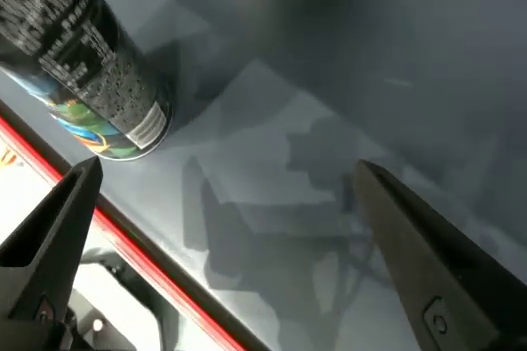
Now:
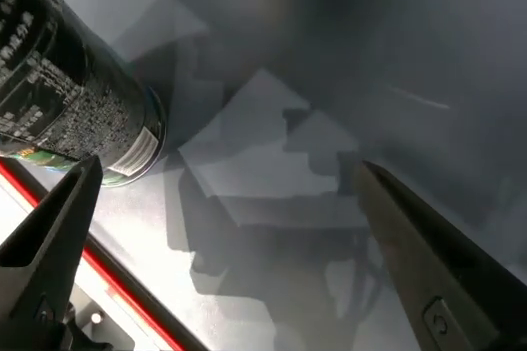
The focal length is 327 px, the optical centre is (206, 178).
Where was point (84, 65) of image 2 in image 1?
[117, 36]
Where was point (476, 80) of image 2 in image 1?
[434, 67]
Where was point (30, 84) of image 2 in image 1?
[82, 44]
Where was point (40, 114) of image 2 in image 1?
[86, 70]
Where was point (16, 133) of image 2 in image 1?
[68, 83]
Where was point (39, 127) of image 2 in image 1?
[83, 81]
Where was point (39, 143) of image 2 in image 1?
[81, 96]
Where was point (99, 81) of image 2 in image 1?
[125, 52]
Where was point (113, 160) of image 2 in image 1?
[130, 127]
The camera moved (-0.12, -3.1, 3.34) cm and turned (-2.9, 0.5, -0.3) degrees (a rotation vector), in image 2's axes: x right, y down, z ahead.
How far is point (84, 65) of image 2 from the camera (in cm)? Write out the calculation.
Same point in image 1: (117, 36)
Lens distortion: small
Corrected for the turn = (117, 36) rotated by (2.9, -0.5, 0.3) degrees = (113, 15)
Parallax in y = 15 - 65 = -50 px
Pixels from centre = 15 - 178 = -163 px
Depth = (focal length * move down - pixels from centre * move ahead) / parallax = (327 * (-3.1) - (-163) * 3.34) / (-50) = (-1013.7 - (-544.42)) / (-50) = -469.28 / (-50) = 9.4 cm
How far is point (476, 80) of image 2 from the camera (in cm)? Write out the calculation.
Same point in image 1: (434, 67)
Lens distortion: small
Corrected for the turn = (434, 67) rotated by (2.9, -0.5, 0.3) degrees = (435, 50)
Parallax in x = 435 - 476 = -41 px
Pixels from centre = 435 - 206 = 229 px
Depth = (focal length * move right - pixels from centre * move ahead) / parallax = (327 * (-0.12) - 229 * 3.34) / (-41) = (-39.24 - 764.86) / (-41) = -804.1 / (-41) = 19.6 cm
